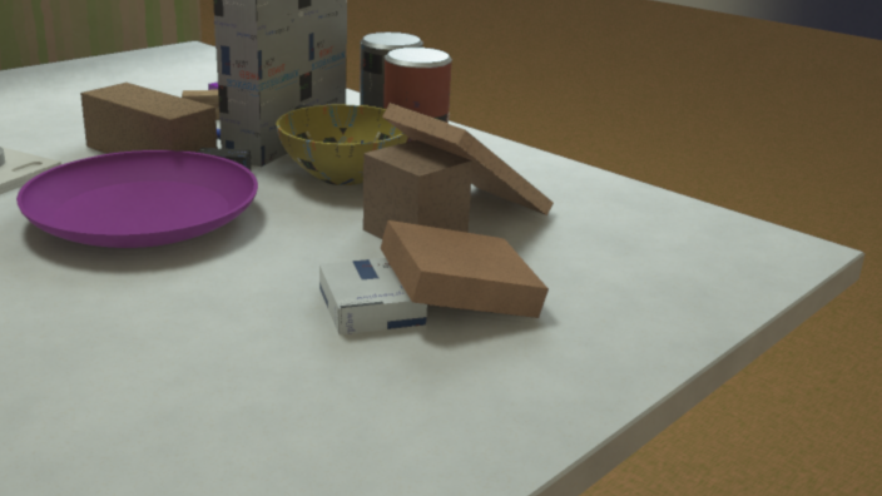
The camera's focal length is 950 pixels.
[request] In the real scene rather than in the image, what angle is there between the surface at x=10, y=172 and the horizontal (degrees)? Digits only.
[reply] 4
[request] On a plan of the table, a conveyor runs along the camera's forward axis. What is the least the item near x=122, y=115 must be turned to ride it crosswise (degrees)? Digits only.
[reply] 35
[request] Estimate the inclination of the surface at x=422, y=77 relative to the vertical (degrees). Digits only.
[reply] 0
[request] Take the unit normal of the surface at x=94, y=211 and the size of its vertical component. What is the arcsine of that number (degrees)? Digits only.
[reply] 90
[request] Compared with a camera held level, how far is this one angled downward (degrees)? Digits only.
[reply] 25
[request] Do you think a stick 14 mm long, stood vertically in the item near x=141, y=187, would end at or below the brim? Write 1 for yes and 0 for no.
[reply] 1
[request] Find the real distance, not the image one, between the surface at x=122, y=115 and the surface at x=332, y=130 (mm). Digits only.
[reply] 221
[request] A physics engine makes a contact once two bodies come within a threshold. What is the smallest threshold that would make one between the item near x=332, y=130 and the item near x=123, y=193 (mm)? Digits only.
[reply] 47
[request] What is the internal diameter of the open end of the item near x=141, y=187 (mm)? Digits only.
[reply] 204
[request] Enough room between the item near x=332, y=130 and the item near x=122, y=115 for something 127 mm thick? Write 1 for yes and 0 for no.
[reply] 0
